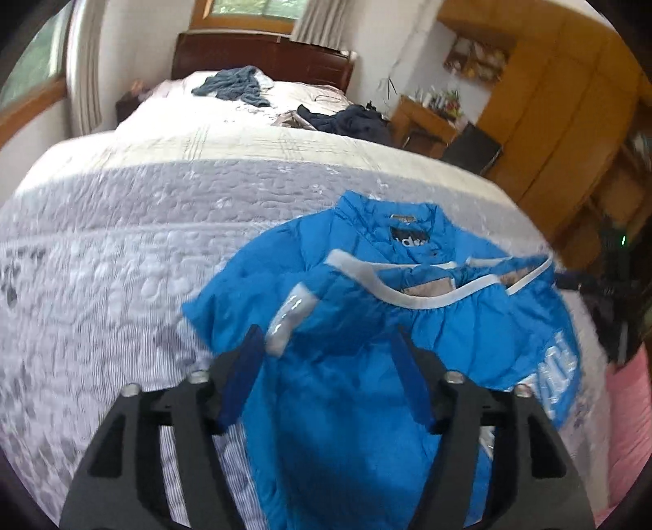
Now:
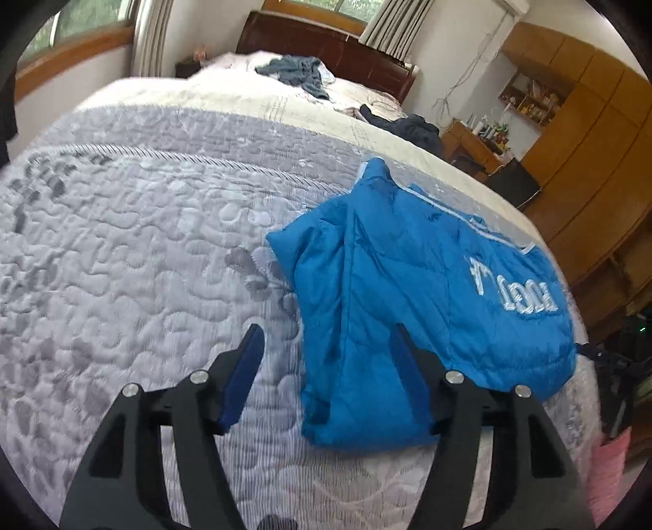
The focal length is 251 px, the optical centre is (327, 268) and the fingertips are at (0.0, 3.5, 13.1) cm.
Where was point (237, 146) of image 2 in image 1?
[153, 204]
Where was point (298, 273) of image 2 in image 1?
[215, 345]
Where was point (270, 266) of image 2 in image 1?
[195, 338]
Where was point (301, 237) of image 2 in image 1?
[205, 309]
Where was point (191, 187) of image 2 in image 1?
[114, 267]
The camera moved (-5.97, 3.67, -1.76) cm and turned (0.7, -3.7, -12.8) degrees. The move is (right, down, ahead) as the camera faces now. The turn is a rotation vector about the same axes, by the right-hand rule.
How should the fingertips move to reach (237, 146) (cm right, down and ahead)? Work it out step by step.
In image 1: (153, 204)
Lens distortion: too large to triangulate
Estimated depth ≈ 27.8 cm
Right of the camera ≈ -11.5 cm
Down from the camera ≈ -15.6 cm
Offset = (right, down, depth) - fingertips = (-11.5, -15.6, 27.8) - (0.0, 3.5, 13.1) = (-11.5, -19.1, 14.7) cm
Between the fingers? no
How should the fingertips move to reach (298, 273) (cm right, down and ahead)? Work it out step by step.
In image 1: (215, 345)
Lens distortion: too large to triangulate
Estimated depth ≈ 17.3 cm
Right of the camera = (x - centre x) × depth / focal length = (298 - 327) × 17.3 / 251 = -2.0 cm
Down from the camera = (y - centre y) × depth / focal length = (273 - 268) × 17.3 / 251 = 0.3 cm
Offset = (right, down, depth) - fingertips = (-2.0, 0.3, 17.3) - (0.0, 3.5, 13.1) = (-2.0, -3.2, 4.2) cm
Between the fingers? no
